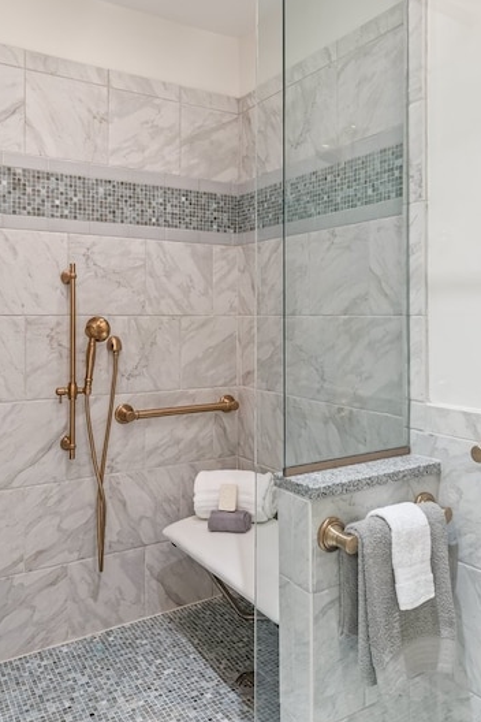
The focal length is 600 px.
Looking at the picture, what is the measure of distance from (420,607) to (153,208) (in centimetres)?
182

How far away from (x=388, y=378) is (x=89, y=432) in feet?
4.45

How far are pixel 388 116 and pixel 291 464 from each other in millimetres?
871

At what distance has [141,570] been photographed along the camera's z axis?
2.58 metres

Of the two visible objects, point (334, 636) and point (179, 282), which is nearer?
point (334, 636)

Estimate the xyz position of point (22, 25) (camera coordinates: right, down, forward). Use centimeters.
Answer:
(-83, -128, 218)

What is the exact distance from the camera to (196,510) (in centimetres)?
244

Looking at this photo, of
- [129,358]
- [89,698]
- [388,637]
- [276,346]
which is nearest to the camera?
[388,637]

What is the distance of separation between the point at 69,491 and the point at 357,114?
69.4 inches

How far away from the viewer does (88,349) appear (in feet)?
7.74

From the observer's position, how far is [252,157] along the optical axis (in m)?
2.69

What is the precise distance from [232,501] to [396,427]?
109 cm

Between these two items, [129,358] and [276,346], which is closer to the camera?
[276,346]

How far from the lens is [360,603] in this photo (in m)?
1.30

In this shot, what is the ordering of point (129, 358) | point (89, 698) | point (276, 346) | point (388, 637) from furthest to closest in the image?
point (129, 358), point (89, 698), point (276, 346), point (388, 637)

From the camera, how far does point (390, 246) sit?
145 cm

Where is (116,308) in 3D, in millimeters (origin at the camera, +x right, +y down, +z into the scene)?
(-504, -222, 2434)

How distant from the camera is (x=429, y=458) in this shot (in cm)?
140

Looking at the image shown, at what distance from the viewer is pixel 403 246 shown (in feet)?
4.75

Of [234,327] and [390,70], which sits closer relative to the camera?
[390,70]

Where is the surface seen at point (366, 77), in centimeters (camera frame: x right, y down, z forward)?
(31, -70, 142)

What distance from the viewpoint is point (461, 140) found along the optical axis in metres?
1.31

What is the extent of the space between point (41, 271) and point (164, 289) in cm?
52
